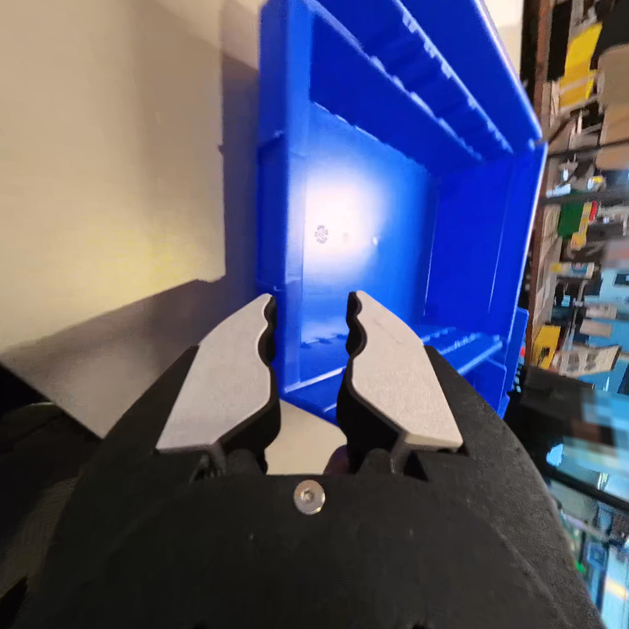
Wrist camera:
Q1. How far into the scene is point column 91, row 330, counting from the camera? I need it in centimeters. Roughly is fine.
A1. 13 centimeters

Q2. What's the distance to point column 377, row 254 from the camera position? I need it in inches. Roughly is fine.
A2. 10 inches

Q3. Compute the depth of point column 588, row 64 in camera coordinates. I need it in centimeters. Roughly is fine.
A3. 122 centimeters

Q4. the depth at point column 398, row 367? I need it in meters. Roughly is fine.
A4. 0.08 meters

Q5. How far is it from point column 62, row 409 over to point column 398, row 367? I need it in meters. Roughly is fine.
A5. 0.16 meters

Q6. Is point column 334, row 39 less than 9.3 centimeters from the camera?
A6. no

